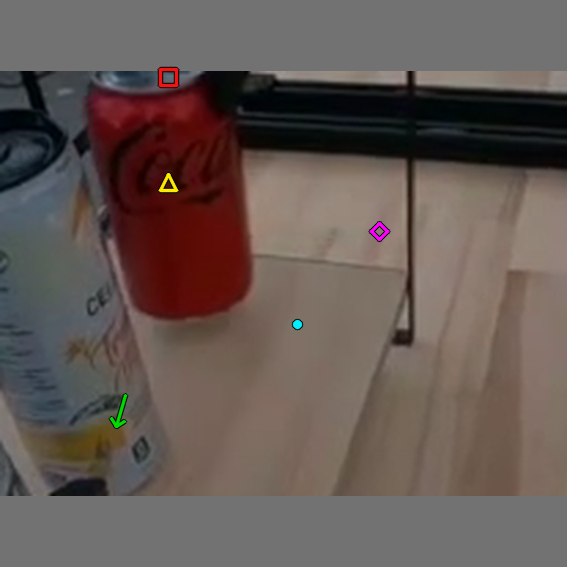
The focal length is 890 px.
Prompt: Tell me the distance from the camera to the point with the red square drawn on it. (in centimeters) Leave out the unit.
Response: 36.4

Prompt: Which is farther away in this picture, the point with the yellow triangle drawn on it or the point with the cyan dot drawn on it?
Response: point with the cyan dot drawn on it

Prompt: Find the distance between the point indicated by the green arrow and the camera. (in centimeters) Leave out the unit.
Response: 34.2

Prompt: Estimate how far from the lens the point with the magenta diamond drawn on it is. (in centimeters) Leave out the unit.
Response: 58.7

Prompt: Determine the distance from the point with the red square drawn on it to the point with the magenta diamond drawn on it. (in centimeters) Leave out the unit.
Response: 25.3

